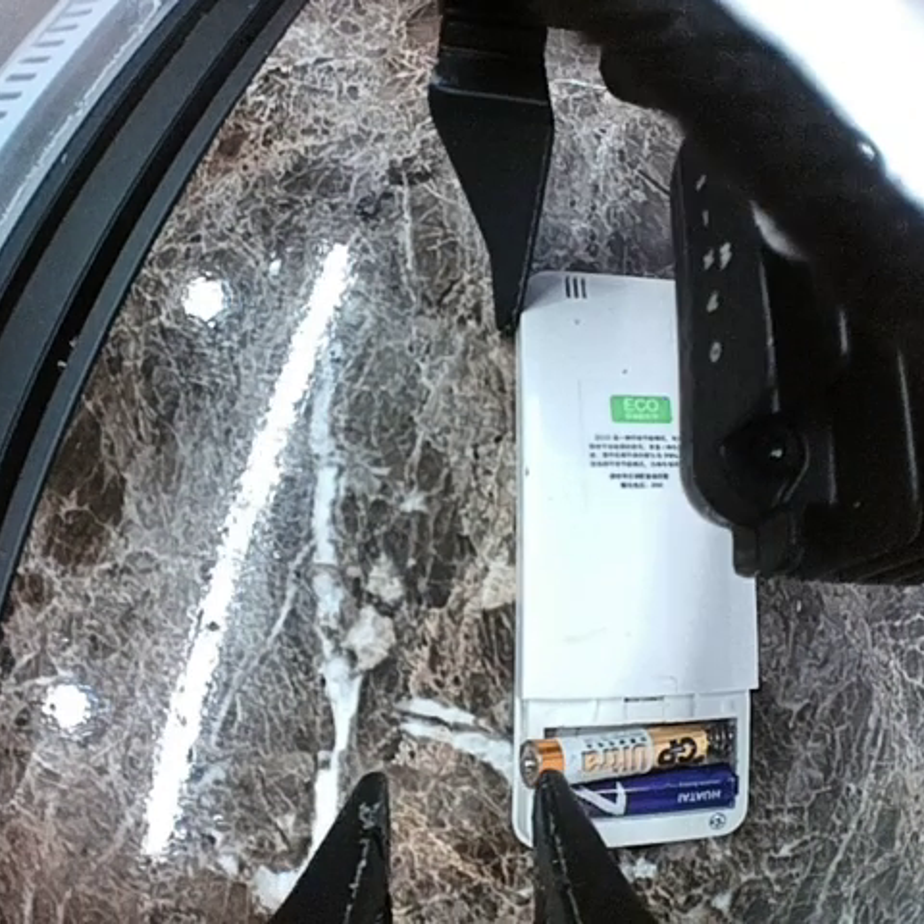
To be centred horizontally in the shot, must the gold battery near [628, 751] move to the right or to the left? Left
Which sideways direction, as seen in the image, moves the gripper away from the blue battery near [655, 784]? Left
